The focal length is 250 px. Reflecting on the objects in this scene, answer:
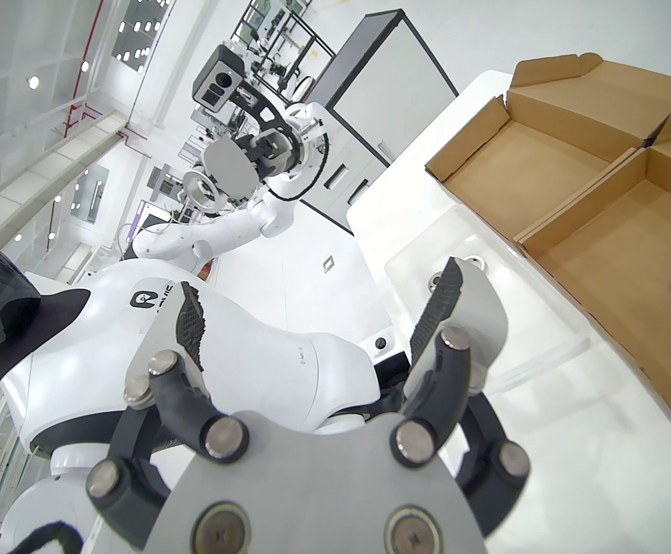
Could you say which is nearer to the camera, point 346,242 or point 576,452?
point 576,452

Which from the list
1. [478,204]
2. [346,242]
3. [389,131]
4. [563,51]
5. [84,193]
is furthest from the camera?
[84,193]

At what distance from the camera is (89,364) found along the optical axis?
293 mm

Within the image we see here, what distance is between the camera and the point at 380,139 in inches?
37.97

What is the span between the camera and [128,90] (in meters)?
4.44

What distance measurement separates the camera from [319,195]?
104.9 cm

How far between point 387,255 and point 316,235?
6.234 feet

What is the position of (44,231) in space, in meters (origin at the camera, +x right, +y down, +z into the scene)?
(-5.197, -0.640, 4.510)

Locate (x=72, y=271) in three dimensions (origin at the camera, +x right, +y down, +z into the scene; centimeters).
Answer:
(-482.4, 11.8, 474.6)

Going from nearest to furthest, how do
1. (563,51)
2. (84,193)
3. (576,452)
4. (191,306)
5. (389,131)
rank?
(191,306) < (576,452) < (389,131) < (563,51) < (84,193)

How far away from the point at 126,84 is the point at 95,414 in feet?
20.73

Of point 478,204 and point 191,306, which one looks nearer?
point 191,306

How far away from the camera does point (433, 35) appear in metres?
2.18

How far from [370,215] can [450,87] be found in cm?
61.9

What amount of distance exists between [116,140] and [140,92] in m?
1.12

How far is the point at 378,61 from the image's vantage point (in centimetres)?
80.7

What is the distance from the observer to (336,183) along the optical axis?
102.9 centimetres

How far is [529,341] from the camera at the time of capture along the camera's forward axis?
376mm

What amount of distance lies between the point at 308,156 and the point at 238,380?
37.4cm

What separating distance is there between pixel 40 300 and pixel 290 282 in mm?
2317

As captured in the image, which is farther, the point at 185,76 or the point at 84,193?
the point at 84,193

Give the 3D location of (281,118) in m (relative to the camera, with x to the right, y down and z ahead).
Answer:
(-0.054, -0.203, 0.343)

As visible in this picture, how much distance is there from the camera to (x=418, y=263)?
1.954 ft
